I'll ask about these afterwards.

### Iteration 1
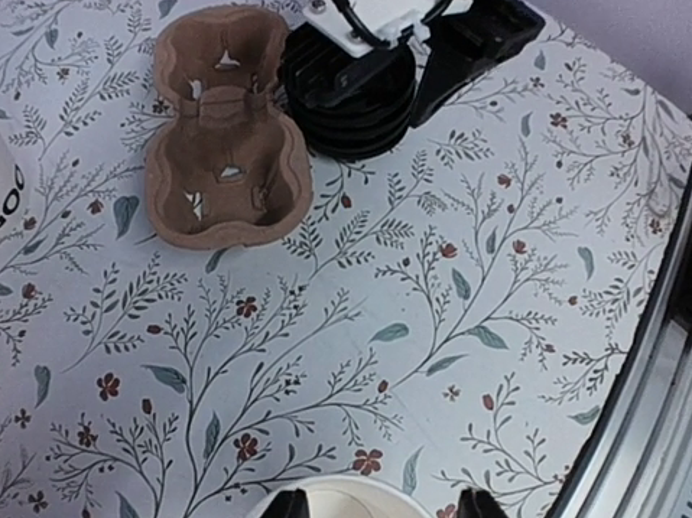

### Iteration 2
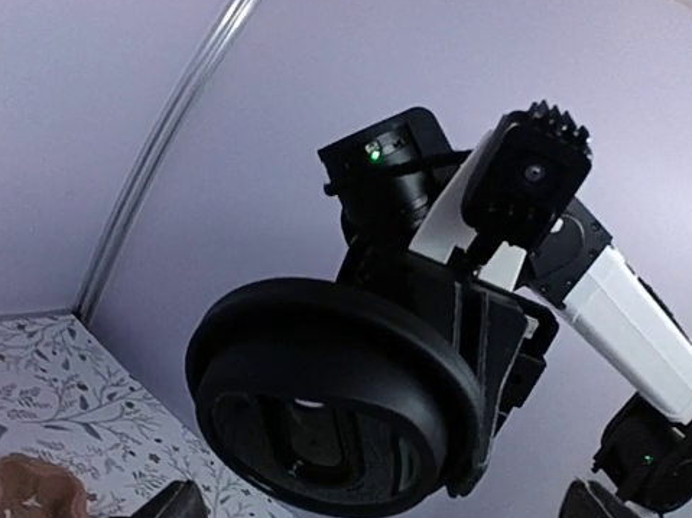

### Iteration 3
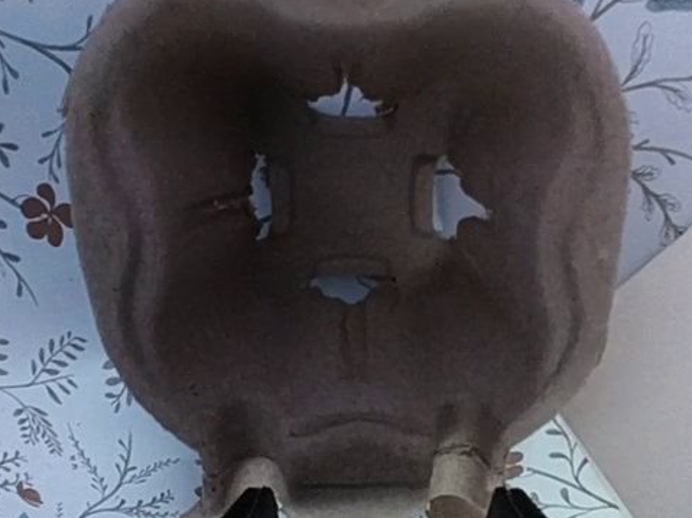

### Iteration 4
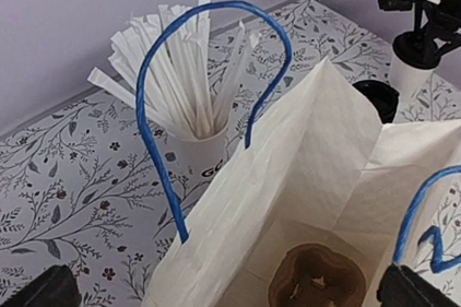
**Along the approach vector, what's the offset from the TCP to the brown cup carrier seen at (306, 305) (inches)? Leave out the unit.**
7.5

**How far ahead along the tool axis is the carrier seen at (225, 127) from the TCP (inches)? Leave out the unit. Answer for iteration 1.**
10.0

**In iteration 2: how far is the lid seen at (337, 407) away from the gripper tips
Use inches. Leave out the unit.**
1.1

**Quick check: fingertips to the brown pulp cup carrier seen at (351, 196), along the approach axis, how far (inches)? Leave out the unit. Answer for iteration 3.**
2.1

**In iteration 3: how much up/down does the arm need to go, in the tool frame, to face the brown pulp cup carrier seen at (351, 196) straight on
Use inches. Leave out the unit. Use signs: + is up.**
2.0

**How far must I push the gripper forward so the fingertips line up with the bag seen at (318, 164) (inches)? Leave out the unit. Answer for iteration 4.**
9.1

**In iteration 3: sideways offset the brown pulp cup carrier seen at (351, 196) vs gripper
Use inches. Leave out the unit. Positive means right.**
-0.3

